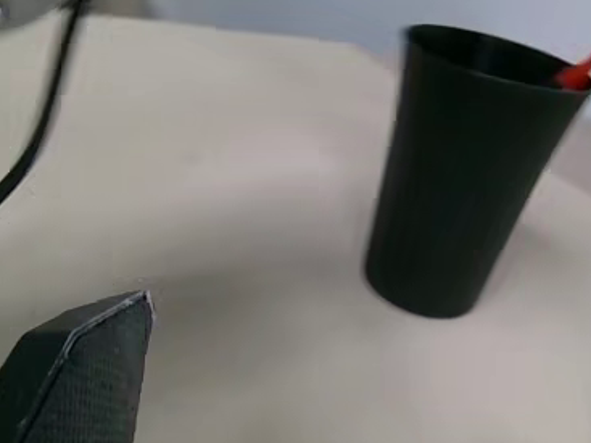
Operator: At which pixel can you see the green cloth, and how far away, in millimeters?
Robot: not in view
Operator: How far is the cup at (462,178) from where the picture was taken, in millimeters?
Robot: 252 mm
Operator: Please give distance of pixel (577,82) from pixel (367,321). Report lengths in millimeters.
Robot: 132 mm
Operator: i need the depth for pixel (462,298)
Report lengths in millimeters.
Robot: 286 mm
